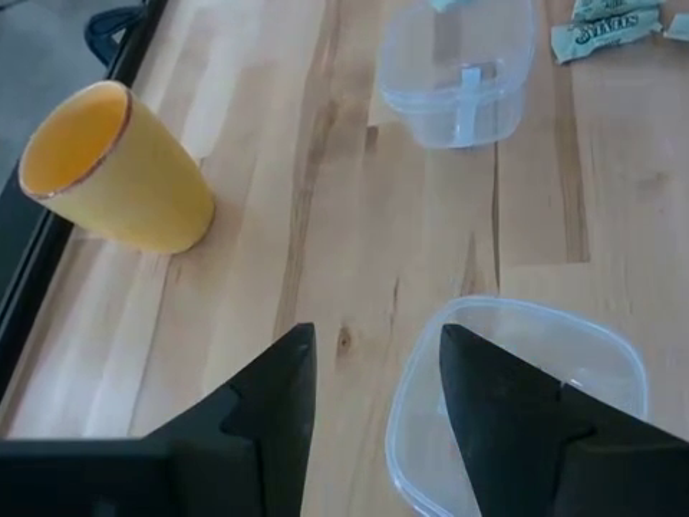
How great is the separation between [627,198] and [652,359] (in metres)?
0.083

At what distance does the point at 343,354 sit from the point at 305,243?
0.081m

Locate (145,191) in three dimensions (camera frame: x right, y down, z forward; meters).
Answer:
(-0.120, -0.040, 0.278)

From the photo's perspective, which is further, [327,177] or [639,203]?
[327,177]

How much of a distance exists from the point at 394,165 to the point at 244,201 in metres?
0.113

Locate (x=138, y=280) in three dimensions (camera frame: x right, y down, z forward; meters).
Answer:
(-0.155, 0.017, 0.346)

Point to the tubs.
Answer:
[455,72]

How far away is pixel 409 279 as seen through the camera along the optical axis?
0.264 m

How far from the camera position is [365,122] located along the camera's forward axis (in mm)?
331

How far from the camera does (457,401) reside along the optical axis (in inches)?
3.68

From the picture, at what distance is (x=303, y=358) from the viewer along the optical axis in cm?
8.6

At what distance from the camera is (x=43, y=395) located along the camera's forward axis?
330 millimetres

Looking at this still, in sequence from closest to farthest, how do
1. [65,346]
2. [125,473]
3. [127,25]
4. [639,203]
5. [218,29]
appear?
[125,473] < [639,203] < [65,346] < [218,29] < [127,25]

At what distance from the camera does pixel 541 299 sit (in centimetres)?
23.3

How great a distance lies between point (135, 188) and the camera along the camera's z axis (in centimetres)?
27.2

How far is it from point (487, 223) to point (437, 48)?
0.494ft

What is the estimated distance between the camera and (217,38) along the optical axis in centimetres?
45.1

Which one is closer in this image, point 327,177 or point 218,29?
point 327,177
